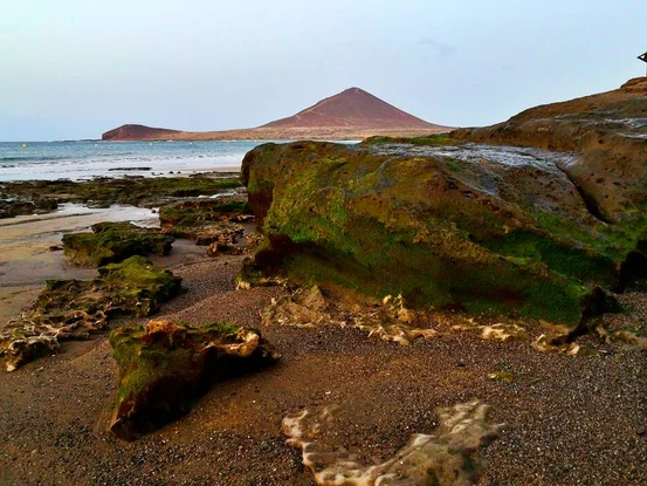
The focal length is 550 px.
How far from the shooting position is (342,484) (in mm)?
3045

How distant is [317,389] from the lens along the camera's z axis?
13.9 feet

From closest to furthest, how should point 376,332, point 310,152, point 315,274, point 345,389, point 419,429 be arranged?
point 419,429
point 345,389
point 376,332
point 315,274
point 310,152

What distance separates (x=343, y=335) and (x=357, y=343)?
23cm

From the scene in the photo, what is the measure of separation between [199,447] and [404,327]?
2324 millimetres

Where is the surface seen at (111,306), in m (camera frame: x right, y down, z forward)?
(-2.66, 0.79, 6.89)

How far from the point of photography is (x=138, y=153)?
232 feet

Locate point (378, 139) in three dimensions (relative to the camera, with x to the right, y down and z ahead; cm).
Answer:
(107, -201, 1077)

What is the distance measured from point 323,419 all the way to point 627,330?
2.78 m

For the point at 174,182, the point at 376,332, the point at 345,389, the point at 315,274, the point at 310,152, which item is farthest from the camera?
the point at 174,182

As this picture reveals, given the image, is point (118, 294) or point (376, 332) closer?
point (376, 332)

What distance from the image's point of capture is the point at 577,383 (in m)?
3.92

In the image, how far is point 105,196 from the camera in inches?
818

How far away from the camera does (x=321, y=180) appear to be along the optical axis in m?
6.94

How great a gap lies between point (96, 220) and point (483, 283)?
12.8m

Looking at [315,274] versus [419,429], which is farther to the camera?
[315,274]

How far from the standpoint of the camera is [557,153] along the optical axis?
25.9ft

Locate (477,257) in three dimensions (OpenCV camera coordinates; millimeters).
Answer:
(1436, 131, 5120)

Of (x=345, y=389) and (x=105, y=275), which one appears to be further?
(x=105, y=275)

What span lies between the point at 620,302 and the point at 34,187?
2446 centimetres

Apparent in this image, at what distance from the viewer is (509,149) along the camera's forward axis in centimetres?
808

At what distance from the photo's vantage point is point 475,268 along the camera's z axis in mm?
5154

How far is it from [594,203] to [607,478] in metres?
4.42
